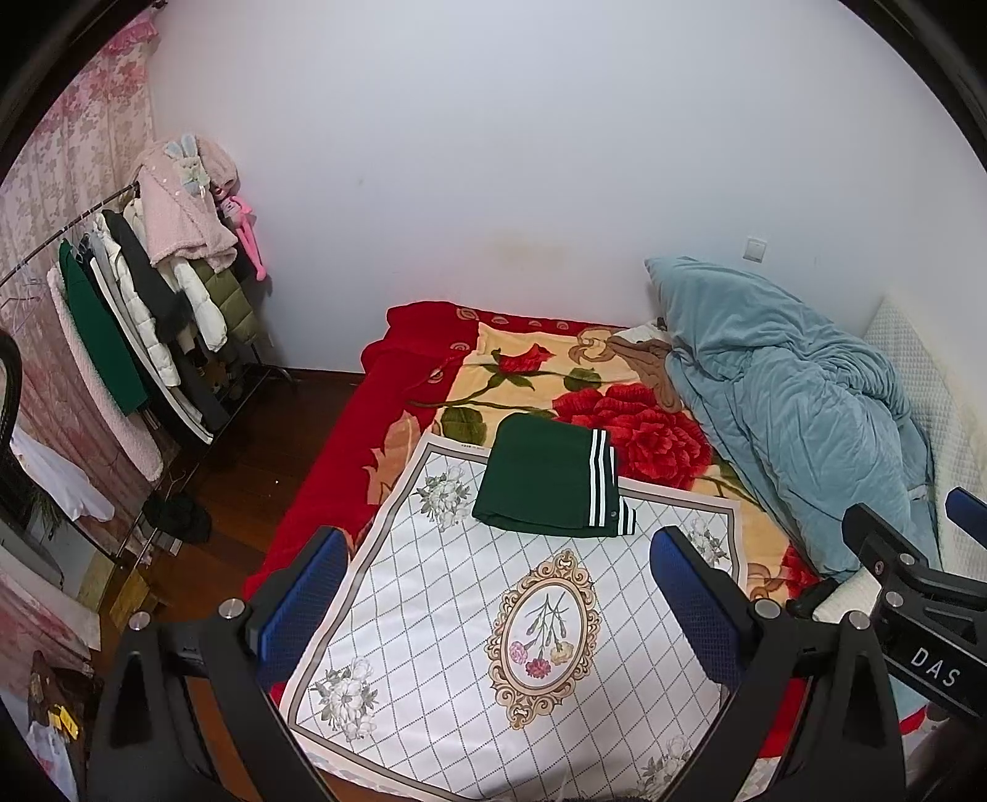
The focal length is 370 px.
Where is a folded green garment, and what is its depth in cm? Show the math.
Position in the image: (543, 475)
Edge pixels: (486, 464), (619, 494)
Apparent size = √((619 − 486)² + (494 − 464)²) = 136 px
Actual size ≈ 32.2 cm
Distance from the camera = focal length × actual size ÷ apparent size = 370 × 32.2 ÷ 136 = 87.6 cm
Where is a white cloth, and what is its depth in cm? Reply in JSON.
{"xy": [445, 624], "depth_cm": 65.8}
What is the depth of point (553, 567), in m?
0.751
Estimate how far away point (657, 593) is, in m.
0.703
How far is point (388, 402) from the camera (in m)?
1.074
